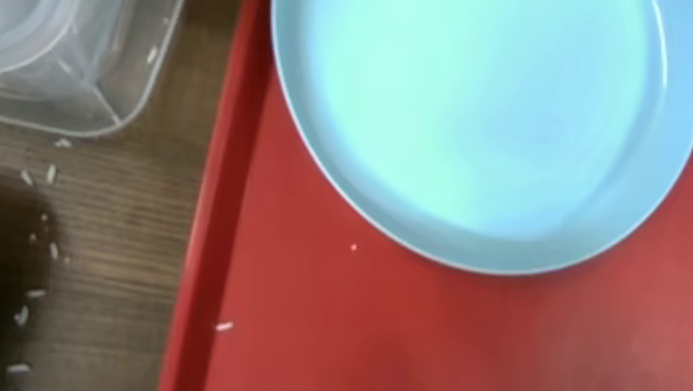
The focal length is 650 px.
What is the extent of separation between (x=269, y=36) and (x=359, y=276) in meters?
0.095

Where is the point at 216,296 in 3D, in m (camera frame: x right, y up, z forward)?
(-0.046, -0.036, 0.239)

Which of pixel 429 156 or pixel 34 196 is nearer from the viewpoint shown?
pixel 34 196

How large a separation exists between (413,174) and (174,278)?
3.78 inches

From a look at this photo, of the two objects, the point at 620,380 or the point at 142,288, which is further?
the point at 620,380

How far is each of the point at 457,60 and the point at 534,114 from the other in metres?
0.040

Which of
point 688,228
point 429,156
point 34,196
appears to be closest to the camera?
point 34,196

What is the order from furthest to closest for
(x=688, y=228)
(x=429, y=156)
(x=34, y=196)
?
1. (x=688, y=228)
2. (x=429, y=156)
3. (x=34, y=196)

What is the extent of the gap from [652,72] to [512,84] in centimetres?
6.6

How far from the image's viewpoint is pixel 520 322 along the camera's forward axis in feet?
0.864

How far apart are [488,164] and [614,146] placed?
0.196ft

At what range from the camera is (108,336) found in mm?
237

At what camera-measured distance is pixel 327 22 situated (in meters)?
0.248

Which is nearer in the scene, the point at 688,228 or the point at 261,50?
the point at 261,50

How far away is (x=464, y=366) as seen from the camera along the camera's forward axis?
0.258 metres

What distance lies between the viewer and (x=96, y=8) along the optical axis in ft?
0.766

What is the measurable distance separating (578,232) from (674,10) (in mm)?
106

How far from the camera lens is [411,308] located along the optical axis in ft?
0.837

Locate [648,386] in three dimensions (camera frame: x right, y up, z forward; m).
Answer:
(0.136, -0.086, 0.274)

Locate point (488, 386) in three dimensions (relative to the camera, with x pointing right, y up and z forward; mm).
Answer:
(59, -79, 260)

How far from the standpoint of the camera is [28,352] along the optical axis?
23.2cm

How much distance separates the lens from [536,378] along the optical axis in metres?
0.264

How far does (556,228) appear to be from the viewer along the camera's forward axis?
0.261m
